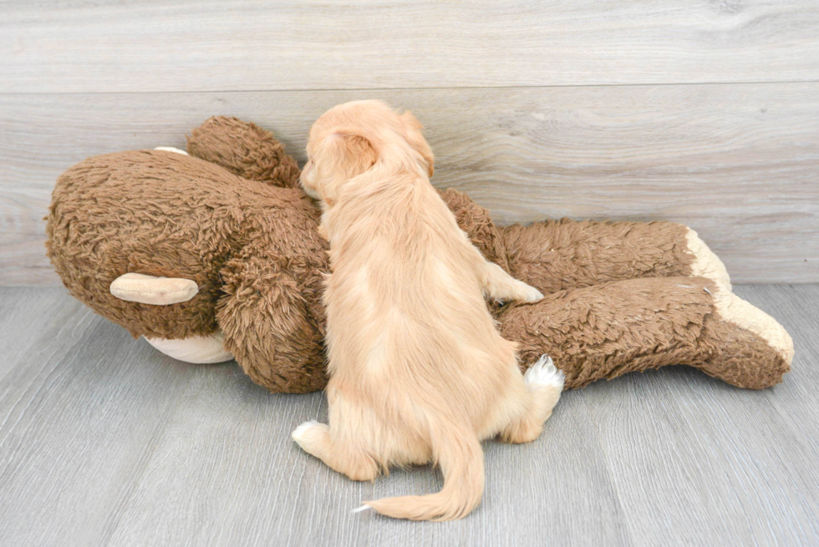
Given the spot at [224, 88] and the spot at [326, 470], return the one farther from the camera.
spot at [224, 88]

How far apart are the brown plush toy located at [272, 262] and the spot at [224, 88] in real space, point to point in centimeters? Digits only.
18.9

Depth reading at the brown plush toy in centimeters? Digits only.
65.6

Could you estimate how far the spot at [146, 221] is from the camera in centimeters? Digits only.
64.7

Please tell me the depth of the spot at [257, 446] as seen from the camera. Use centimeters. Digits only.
65.4

